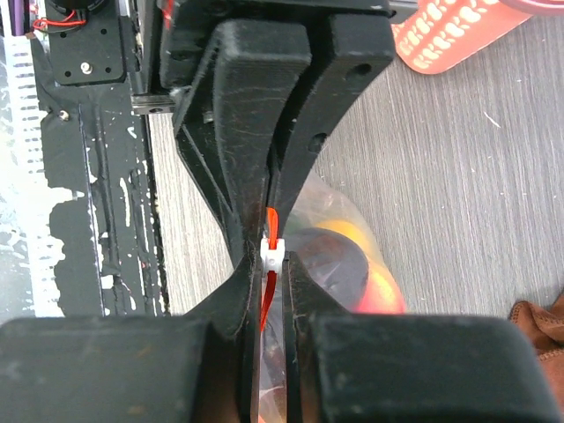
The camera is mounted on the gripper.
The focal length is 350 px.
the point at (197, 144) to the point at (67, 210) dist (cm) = 27.1
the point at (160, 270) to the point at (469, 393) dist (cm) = 35.9
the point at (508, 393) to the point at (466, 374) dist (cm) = 0.3
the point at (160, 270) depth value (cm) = 35.8
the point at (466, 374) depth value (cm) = 3.1
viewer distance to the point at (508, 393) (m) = 0.030
